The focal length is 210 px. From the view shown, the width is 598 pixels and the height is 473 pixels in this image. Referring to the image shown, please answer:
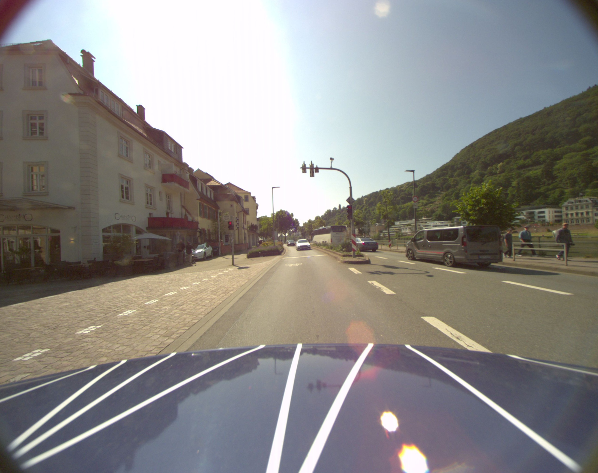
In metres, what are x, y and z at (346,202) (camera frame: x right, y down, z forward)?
(2.73, -2.10, 12.33)

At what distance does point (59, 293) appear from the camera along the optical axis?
7846mm

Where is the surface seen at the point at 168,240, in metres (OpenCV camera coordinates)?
(-9.63, 0.14, 15.40)

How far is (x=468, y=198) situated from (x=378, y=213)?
11944 millimetres

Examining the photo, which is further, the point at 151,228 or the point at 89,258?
the point at 151,228

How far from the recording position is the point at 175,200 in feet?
75.1

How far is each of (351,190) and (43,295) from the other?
1389 centimetres

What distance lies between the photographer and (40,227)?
12.9m

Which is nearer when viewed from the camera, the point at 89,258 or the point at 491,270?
the point at 491,270

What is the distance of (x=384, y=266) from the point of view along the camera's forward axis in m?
11.3

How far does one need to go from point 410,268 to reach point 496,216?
8199mm

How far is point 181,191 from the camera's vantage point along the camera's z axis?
22.9 metres

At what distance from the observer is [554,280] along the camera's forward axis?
7524 millimetres

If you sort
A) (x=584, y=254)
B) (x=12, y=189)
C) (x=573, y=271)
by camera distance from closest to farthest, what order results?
(x=573, y=271) < (x=584, y=254) < (x=12, y=189)

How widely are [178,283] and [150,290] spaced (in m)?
1.17

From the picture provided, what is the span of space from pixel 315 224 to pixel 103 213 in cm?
5068

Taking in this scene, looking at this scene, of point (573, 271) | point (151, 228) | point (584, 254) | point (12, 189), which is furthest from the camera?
point (151, 228)

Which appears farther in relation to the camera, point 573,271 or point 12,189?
point 12,189

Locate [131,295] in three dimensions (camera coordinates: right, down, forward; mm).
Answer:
(-5502, 1825, 6849)

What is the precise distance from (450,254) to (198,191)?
25762 millimetres

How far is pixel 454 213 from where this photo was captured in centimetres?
1489

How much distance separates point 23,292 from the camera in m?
8.56

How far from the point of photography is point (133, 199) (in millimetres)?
16736
